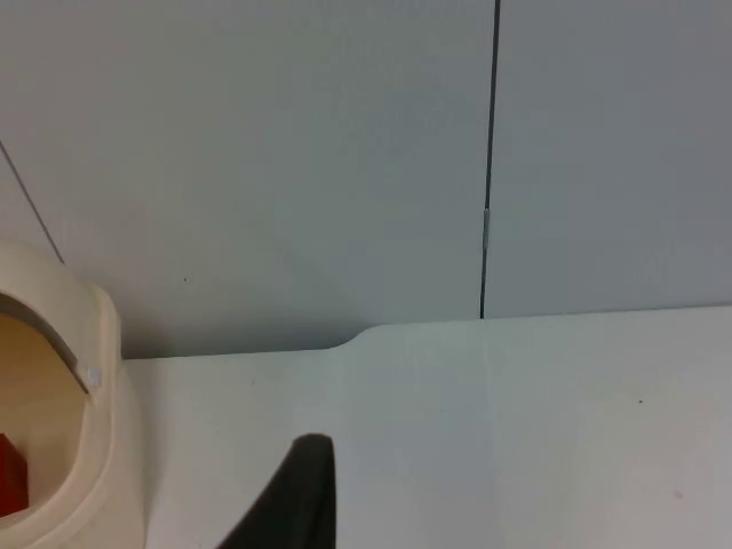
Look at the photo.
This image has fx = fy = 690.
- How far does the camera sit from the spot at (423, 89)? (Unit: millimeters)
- About 540 mm
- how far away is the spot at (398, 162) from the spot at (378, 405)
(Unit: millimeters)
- About 227 mm
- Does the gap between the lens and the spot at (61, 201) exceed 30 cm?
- Yes
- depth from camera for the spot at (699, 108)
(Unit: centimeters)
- About 55.0 cm
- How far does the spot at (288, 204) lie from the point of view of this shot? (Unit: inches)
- About 24.5 in
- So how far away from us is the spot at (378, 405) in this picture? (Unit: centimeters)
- About 65.7 cm
